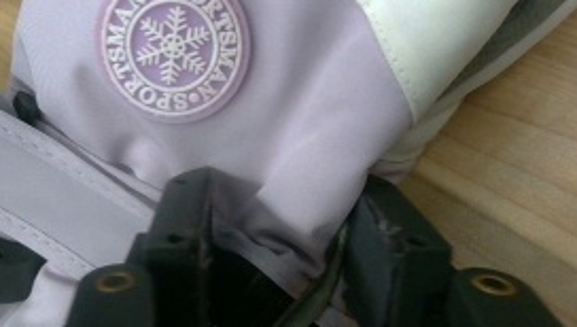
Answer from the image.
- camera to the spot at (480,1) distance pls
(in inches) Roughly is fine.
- 4 in, roughly.
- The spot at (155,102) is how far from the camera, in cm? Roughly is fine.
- Estimated at 9 cm.
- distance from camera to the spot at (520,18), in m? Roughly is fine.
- Depth: 0.11 m.
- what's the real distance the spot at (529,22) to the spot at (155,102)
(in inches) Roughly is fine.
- They're about 3 in apart.
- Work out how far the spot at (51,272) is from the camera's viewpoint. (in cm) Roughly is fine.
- Its depth is about 10 cm.
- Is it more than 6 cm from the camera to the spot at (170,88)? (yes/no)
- yes
